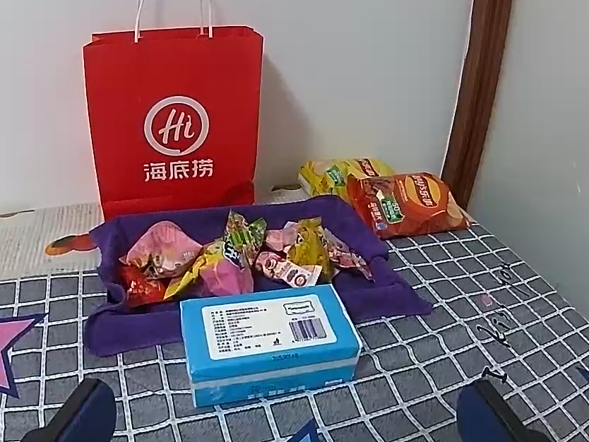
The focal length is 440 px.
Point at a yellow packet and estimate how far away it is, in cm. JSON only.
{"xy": [323, 178], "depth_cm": 68.9}
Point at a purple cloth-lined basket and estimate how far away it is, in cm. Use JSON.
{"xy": [115, 331], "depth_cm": 41.0}
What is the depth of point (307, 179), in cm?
71.7
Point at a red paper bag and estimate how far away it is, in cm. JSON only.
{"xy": [170, 98], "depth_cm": 50.7}
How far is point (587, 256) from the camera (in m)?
0.62
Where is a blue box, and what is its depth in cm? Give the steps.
Position in the image: (264, 344)
Endpoints: (186, 354), (355, 332)
Span in the image = sqrt((355 - 186)^2 + (354 - 332)^2) = 170 px
Physical span: about 15.5 cm
Depth = focal length * physical span / span in the image = 440 * 15.5 / 170 = 40.1 cm
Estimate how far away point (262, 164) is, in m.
0.74
